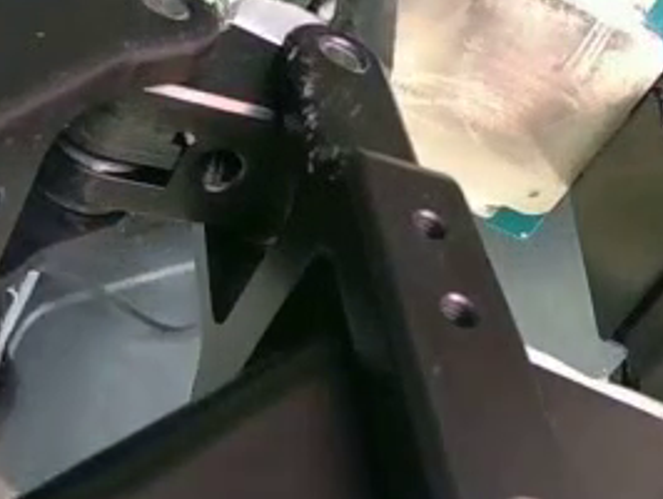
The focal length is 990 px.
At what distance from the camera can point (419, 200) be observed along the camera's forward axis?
0.089 m

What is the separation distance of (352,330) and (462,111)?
76 millimetres

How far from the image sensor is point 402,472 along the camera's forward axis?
0.069 m

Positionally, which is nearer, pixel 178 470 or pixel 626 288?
pixel 178 470

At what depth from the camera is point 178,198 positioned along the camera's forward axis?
0.107 m

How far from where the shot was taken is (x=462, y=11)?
137mm

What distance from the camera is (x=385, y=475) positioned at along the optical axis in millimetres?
71

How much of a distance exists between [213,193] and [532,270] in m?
0.197

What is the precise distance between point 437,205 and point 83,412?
0.268 m

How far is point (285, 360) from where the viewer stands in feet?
0.258

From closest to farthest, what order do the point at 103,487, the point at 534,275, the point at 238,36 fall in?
the point at 103,487, the point at 238,36, the point at 534,275

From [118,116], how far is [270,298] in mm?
24

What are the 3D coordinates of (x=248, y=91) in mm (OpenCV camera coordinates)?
(-9, -17, 109)

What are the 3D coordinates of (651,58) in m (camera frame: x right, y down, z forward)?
(0.047, -0.028, 0.139)

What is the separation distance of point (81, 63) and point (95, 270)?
0.303 m

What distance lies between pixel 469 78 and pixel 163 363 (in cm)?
21.5

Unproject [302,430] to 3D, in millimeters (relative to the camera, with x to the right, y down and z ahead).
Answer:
(-2, 13, 73)

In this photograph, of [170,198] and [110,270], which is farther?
[110,270]

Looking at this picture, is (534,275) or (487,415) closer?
(487,415)

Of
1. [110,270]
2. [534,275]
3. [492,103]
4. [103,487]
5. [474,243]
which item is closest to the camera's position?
[103,487]

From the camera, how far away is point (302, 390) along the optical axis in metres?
0.076

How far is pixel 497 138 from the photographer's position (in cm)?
15.2

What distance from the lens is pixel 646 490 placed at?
0.268 ft
